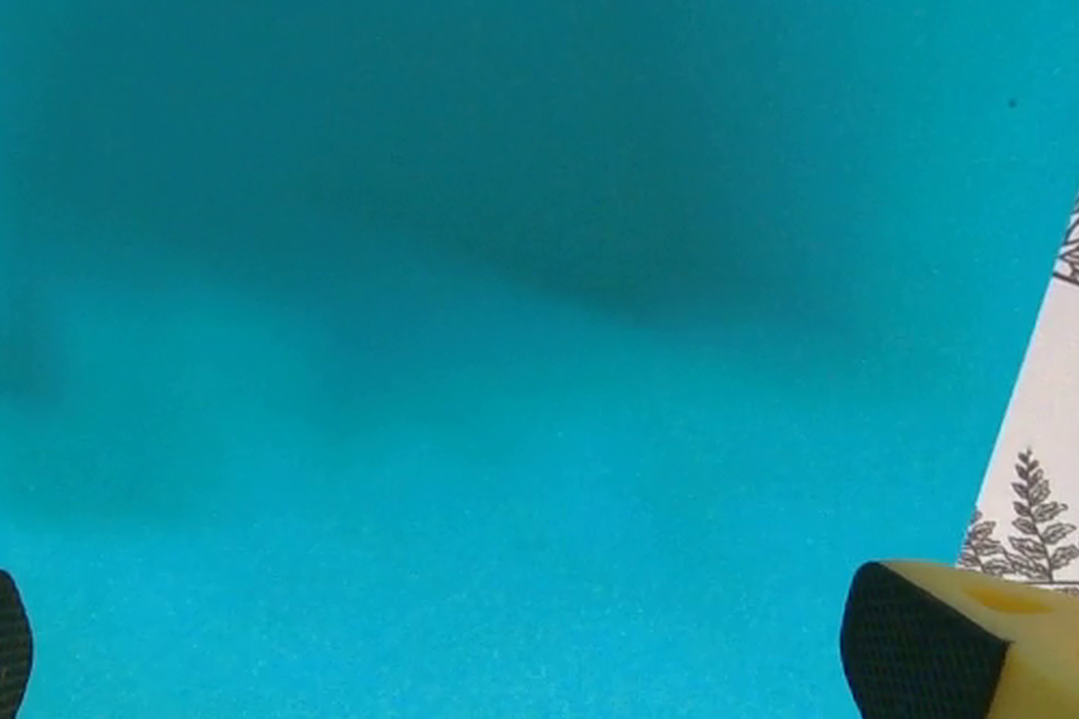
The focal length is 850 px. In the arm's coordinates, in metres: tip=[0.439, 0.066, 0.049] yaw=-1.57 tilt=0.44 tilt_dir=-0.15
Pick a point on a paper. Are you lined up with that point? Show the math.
Paper: at (411, 272)
Going straight down, the gripper lands at: (417, 521)
Error right in the picture ≈ -0.001 m
Error up in the picture ≈ 0.037 m
Picture right, in the arm's axes = (cos(yaw), sin(yaw)) = (cos(-1.57), sin(-1.57)) = (0.001, -1.000)
Picture up, in the arm's axes = (-sin(yaw), cos(yaw)) = (1.000, 0.001)
Move = error right × picture right + error up × picture up = -0.001 × (0.001, -1.000) + 0.037 × (1.000, 0.001) = (0.037, 0.001) m
New position = tip + move = (0.439, 0.066) + (0.037, 0.001) = (0.476, 0.067) m
Length of the move = √(0.037² + 0.001²) = 0.037 m
Lined up (within 0.02 m)? 0.037 ≥ 0.02, so no
